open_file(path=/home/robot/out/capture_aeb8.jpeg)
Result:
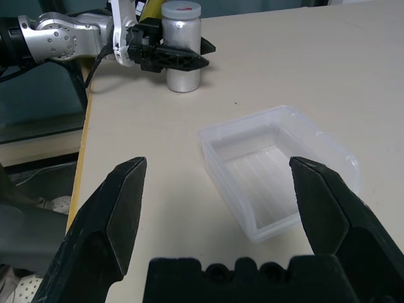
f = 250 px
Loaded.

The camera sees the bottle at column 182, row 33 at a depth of 13 inches.
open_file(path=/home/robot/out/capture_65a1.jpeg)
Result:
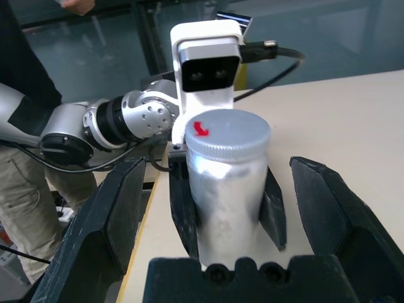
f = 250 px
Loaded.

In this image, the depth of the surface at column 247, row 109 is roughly 25 inches.
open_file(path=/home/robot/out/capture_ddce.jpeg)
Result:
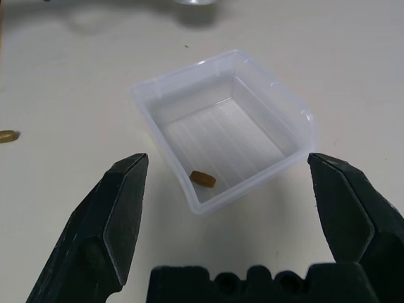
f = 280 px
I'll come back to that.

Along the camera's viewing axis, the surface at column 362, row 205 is 3 inches out.
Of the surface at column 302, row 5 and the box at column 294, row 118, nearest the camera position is the box at column 294, row 118.
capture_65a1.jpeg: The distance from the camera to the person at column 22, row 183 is 27 inches.
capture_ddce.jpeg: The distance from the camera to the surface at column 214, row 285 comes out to 2 inches.
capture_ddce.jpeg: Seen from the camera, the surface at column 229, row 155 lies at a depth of 8 inches.
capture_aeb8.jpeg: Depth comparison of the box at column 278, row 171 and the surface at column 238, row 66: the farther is the surface at column 238, row 66.
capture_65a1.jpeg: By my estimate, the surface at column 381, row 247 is 3 inches from the camera.
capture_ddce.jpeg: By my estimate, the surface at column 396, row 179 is 8 inches from the camera.
